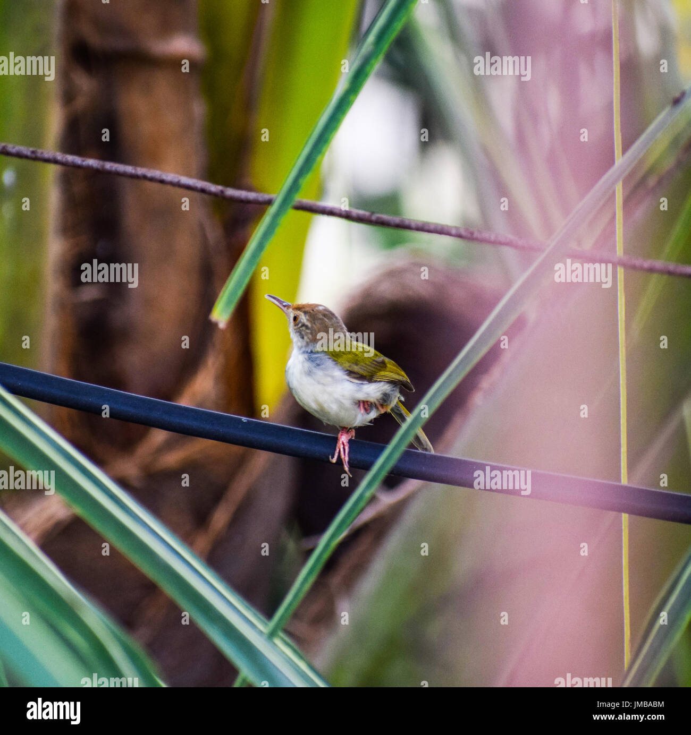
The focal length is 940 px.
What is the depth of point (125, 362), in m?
0.53
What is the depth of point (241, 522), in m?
0.53
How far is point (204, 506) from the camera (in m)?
0.53
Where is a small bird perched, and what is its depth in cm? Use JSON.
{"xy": [342, 375], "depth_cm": 43.7}
